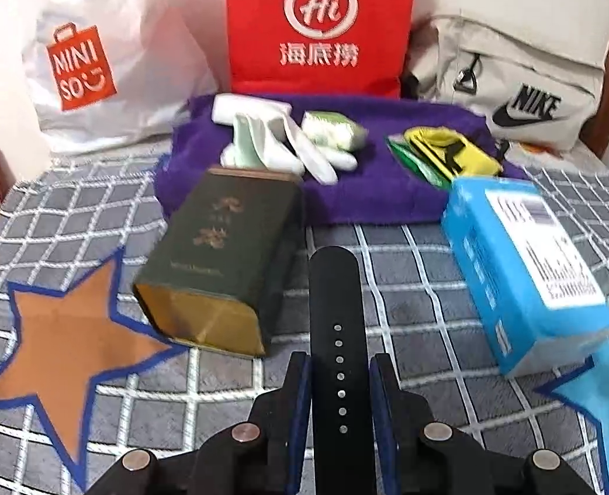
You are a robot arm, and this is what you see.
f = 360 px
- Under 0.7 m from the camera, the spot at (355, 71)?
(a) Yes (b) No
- (a) Yes
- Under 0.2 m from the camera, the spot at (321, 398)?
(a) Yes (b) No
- (a) Yes
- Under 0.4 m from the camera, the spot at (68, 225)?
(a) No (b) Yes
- (b) Yes
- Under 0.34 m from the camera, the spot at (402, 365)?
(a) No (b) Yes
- (b) Yes
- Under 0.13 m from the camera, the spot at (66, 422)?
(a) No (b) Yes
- (a) No
